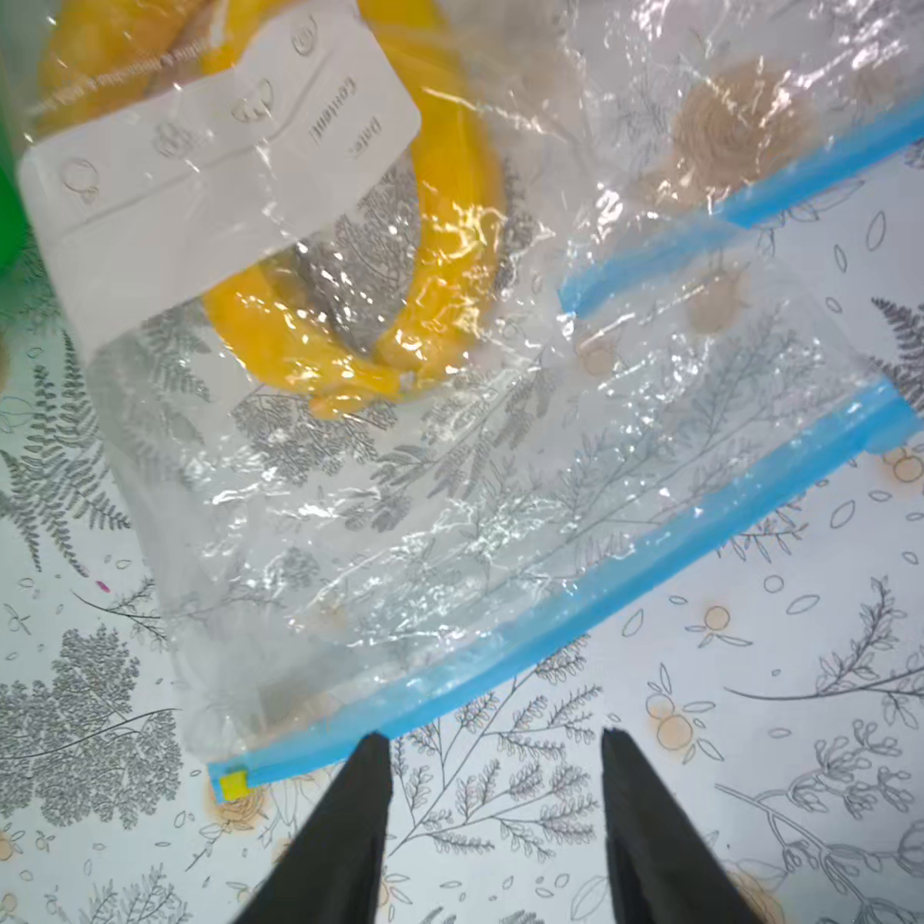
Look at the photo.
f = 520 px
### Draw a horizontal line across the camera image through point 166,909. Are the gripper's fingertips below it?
no

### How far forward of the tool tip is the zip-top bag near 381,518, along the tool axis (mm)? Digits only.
122

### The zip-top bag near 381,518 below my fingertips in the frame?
no

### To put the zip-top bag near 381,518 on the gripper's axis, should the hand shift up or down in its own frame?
down

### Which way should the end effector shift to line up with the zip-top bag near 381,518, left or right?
left

